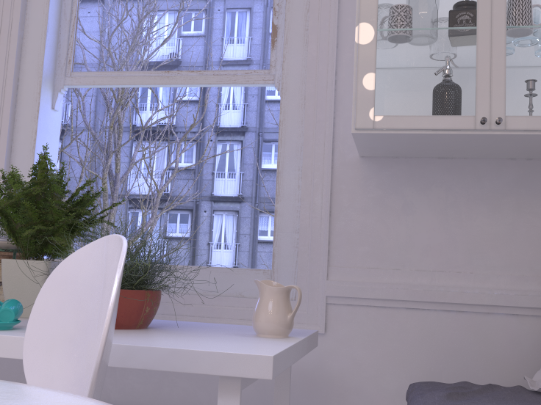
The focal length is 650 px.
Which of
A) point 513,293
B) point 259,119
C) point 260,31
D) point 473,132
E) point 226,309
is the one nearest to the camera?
point 473,132

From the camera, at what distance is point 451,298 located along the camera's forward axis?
2.25m

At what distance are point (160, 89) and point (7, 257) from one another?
4134mm

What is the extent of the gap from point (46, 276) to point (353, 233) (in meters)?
1.06

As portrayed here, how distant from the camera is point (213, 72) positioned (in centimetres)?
270

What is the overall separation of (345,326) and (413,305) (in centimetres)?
25

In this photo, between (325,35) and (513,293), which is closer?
(513,293)

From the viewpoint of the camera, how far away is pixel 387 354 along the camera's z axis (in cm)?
229

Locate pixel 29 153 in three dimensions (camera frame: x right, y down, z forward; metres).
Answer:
(-1.00, -0.20, 2.70)

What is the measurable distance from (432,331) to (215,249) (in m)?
3.80

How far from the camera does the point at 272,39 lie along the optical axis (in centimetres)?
266

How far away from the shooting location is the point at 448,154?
7.44ft

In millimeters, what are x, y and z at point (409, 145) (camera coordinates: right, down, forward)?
(460, -189, 2156)

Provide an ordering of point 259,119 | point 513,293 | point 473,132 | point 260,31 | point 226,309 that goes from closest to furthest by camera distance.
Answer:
point 473,132 < point 513,293 < point 226,309 < point 260,31 < point 259,119

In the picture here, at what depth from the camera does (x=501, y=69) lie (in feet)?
6.36

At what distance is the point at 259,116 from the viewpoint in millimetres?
5994

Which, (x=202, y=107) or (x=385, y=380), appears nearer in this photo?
(x=385, y=380)

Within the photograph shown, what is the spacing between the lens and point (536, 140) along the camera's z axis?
1.98 m

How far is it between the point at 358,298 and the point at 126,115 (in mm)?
4448

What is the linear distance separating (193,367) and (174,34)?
175 cm

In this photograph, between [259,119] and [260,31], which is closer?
[260,31]

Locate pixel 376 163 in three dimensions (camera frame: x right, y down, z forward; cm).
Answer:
(39, -14, 237)

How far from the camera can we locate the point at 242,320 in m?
2.39
